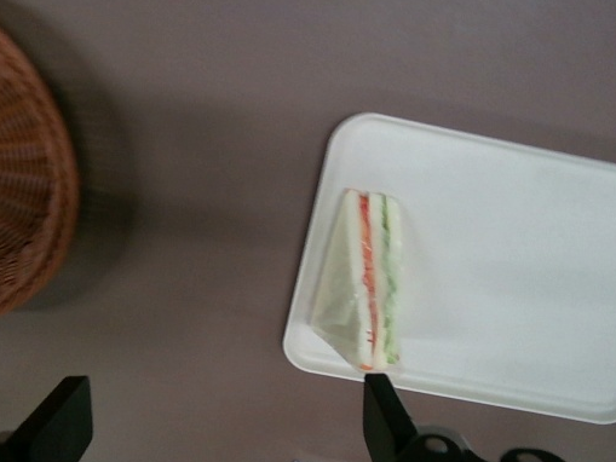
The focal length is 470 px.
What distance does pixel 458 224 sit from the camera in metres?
0.423

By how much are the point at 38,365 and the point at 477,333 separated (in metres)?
0.454

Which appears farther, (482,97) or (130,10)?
(482,97)

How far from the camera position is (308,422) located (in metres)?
0.516

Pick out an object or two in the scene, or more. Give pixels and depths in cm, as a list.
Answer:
- tray (527, 278): 44.4 cm

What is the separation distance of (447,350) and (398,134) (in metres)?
0.224

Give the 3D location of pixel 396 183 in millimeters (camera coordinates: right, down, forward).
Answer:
(76, -41, 408)

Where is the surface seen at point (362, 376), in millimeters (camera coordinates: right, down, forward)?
(56, 150, 488)

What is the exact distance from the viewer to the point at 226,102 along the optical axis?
1.265 feet

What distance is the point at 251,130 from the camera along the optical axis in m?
0.394

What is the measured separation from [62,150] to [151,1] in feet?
0.442

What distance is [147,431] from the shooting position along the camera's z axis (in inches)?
20.48

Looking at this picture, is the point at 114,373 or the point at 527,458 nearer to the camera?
the point at 527,458

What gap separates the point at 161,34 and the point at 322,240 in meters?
0.218

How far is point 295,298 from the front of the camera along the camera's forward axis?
0.450 metres

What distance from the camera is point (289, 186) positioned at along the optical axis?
414 mm

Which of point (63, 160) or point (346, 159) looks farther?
point (346, 159)

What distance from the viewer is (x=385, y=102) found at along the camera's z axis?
38.6cm
